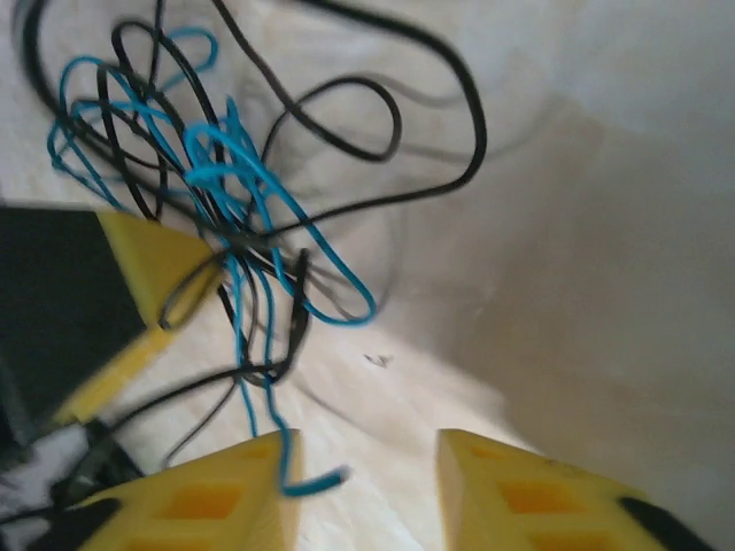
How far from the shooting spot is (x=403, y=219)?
10.6cm

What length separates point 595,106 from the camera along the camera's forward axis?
2.92 inches

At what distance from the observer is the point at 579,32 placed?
7.3 centimetres

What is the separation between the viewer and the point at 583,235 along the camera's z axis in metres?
0.080

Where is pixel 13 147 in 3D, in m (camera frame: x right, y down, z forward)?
(-0.266, -0.100, 0.335)

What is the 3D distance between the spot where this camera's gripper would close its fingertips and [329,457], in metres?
0.063

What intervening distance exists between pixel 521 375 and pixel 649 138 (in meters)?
0.051

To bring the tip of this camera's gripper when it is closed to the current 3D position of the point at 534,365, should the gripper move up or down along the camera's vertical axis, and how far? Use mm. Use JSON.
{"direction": "up", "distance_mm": 18}

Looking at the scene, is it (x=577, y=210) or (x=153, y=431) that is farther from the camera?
(x=153, y=431)

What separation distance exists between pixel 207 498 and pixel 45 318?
0.215 feet

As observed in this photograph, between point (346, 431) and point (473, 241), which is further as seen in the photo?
point (346, 431)

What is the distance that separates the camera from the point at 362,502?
0.144 metres

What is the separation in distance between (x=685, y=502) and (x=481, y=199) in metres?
0.066

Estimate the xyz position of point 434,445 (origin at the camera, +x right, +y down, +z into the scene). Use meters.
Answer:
(0.017, 0.043, 0.117)

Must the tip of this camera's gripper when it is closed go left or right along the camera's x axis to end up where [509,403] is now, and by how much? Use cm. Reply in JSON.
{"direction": "right", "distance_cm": 3.0}

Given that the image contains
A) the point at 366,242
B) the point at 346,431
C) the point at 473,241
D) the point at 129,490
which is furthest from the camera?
the point at 346,431

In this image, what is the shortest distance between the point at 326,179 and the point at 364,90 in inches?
1.00

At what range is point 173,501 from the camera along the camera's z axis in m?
0.067

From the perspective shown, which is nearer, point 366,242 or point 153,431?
point 366,242

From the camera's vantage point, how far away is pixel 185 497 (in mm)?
70

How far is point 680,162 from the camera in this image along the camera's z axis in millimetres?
68

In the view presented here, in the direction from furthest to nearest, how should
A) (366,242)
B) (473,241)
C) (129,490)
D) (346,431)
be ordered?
(346,431)
(366,242)
(473,241)
(129,490)

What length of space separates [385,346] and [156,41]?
5.39 inches

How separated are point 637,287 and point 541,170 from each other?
26 mm

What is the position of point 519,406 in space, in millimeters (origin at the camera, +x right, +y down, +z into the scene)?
(33, 27, 97)

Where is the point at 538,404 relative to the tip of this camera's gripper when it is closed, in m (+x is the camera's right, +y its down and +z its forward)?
(0.035, -0.009, 0.001)

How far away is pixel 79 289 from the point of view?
0.111 m
